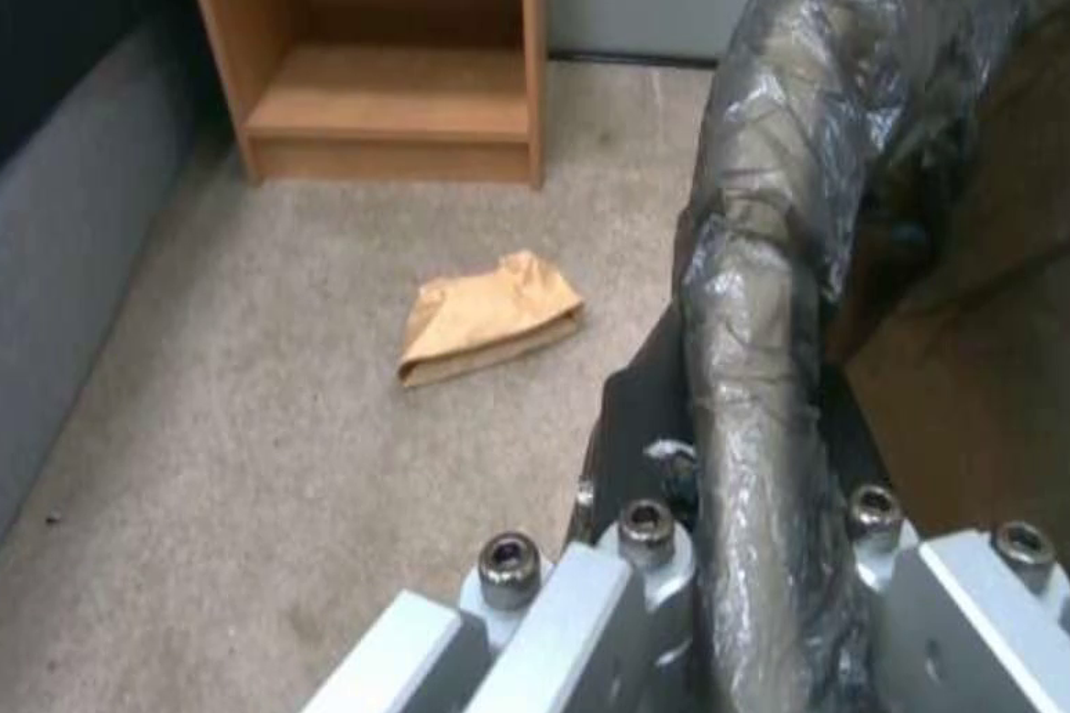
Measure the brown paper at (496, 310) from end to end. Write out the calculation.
True span ≈ 17.7 cm
Edges: (404, 341), (570, 287)
Span in pixels = sqrt((570 - 404)^2 + (341 - 287)^2) = 175 px
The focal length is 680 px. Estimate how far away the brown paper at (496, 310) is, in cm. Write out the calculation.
Depth = focal length * true span / span in pixels = 680 * 17.7 / 175 = 68.8 cm
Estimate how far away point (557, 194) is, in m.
0.92
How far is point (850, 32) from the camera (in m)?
0.14
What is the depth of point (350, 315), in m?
0.76
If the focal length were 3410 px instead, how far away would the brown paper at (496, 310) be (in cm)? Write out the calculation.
Depth = focal length * true span / span in pixels = 3410 * 17.7 / 175 = 344.9 cm
